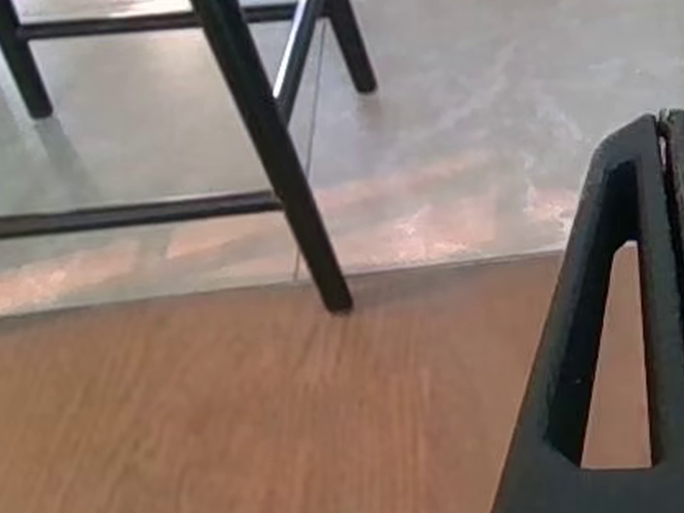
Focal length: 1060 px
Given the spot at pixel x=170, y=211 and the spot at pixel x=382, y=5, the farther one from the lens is the spot at pixel x=382, y=5.
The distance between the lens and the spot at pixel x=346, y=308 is one hundred six centimetres.
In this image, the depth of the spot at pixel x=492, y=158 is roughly one hundred nineteen centimetres.
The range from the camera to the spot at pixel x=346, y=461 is ninety-three centimetres.
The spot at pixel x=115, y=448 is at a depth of one hundred centimetres.
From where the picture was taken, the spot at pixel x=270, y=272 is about one hundred twelve centimetres away.
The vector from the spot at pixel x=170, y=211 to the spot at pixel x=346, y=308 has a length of nineteen centimetres.
